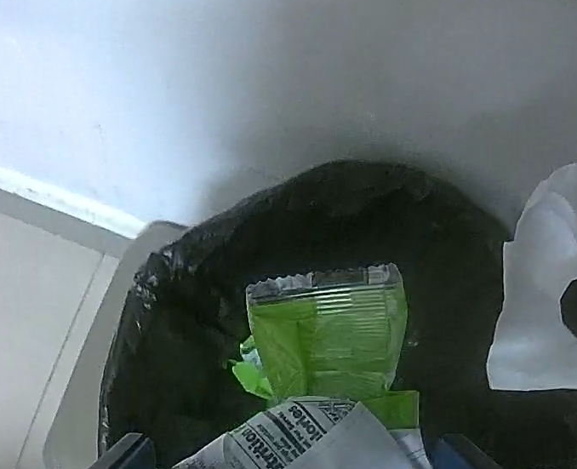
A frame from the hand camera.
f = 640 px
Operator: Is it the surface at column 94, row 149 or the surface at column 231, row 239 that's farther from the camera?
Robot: The surface at column 94, row 149.
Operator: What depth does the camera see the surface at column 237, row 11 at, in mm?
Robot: 316 millimeters.
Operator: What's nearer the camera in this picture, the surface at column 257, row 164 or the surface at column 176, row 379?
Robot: The surface at column 176, row 379.
